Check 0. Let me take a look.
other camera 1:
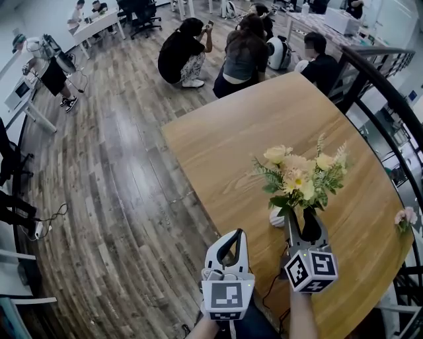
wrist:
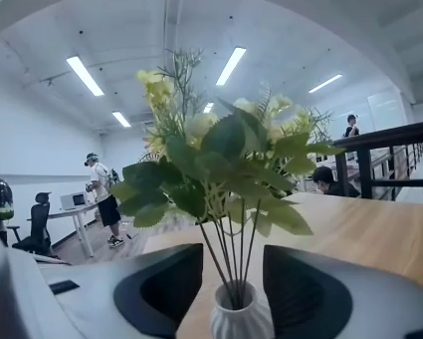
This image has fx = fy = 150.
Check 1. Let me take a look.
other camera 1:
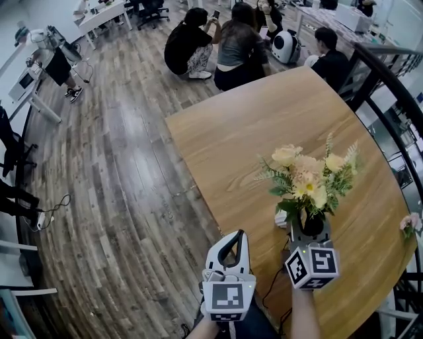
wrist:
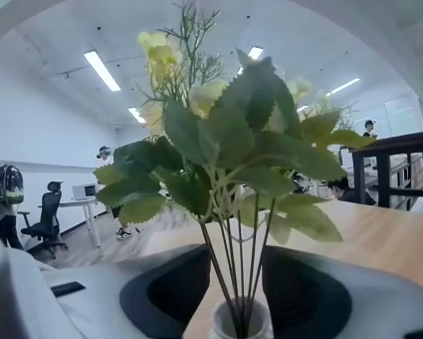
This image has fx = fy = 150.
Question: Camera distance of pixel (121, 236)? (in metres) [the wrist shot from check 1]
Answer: 2.5

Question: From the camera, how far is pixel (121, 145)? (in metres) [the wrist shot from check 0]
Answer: 5.2

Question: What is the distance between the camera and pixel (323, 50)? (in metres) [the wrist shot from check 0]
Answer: 2.5

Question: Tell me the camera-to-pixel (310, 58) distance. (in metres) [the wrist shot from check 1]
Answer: 2.7

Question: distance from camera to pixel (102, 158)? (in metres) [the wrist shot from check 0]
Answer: 5.0

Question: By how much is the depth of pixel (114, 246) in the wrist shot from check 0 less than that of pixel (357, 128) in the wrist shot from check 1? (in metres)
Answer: 0.8

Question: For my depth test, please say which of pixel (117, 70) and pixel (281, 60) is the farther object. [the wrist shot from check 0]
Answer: pixel (281, 60)

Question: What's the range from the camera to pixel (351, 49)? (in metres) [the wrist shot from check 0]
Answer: 2.2

